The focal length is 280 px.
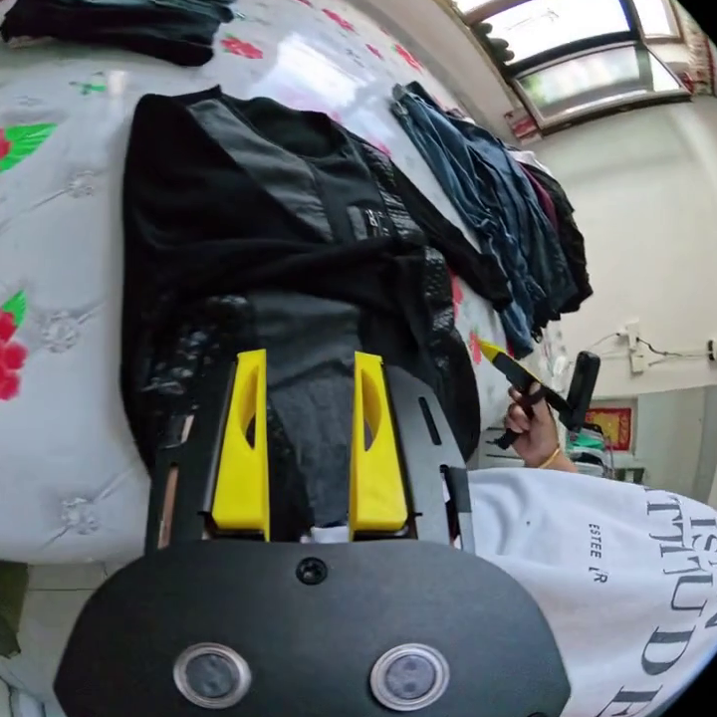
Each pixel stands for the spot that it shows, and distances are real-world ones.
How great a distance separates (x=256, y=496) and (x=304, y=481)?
0.719ft

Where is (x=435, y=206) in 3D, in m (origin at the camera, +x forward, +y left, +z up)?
(0.637, -0.204, 0.379)

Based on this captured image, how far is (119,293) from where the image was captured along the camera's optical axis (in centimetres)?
17.4

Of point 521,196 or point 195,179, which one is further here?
point 521,196

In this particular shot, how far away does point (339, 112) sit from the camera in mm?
434

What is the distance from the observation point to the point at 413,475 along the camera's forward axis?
0.075m

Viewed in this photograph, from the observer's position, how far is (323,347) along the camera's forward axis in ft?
0.997

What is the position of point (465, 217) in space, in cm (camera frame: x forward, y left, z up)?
(74.7, -32.9, 41.3)

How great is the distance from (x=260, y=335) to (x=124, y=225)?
16.8cm

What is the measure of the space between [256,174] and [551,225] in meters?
1.057

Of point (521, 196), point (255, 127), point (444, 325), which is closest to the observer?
point (255, 127)

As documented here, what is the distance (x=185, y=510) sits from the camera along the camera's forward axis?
0.183 ft

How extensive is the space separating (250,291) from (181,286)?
6.4cm

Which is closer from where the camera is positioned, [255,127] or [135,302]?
[135,302]

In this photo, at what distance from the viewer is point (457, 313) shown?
1.986ft

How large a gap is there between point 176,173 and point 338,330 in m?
0.238

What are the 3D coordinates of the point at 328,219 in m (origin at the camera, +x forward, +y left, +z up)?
(0.335, 0.036, 0.180)

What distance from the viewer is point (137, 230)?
176 mm

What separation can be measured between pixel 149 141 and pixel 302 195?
19.0 cm

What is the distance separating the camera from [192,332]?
203 millimetres

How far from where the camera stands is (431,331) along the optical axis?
1.530 feet

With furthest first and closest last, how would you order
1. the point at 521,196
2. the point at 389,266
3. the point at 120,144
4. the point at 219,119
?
the point at 521,196, the point at 389,266, the point at 219,119, the point at 120,144
